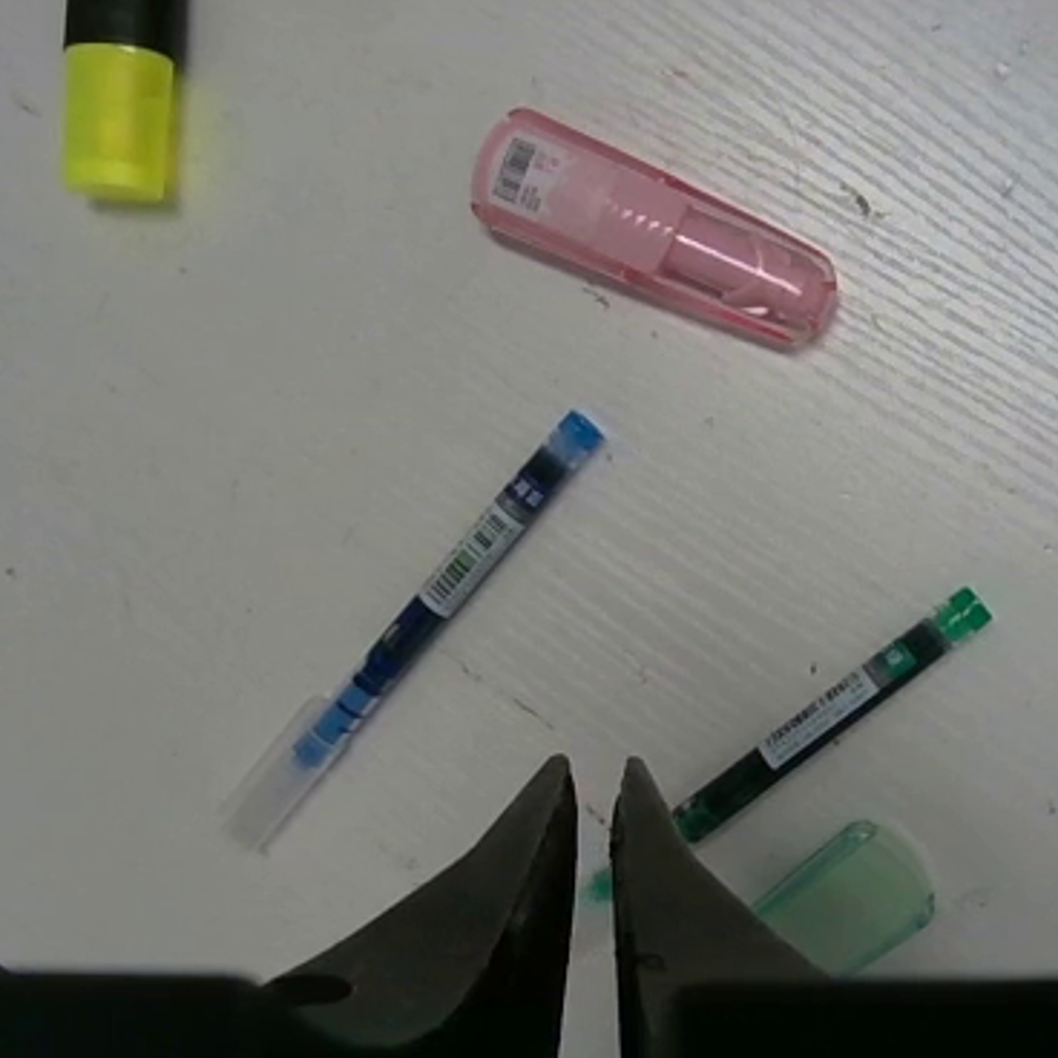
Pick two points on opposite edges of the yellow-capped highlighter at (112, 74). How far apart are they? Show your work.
True span ≈ 2.5 cm
Edge pixels: (67, 73), (173, 77)
Span in the image = √((173 - 67)² + (77 - 73)²) = 106 px
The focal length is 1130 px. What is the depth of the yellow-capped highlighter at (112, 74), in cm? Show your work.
Distance from the camera = focal length × true span / span in the image = 1130 × 2.5 / 106 = 26.7 cm
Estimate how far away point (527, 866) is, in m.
0.11
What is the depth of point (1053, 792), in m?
0.25
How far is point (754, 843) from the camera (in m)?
0.27
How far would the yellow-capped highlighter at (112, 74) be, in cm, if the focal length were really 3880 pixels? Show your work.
Distance from the camera = focal length × true span / span in the image = 3880 × 2.5 / 106 = 91.5 cm
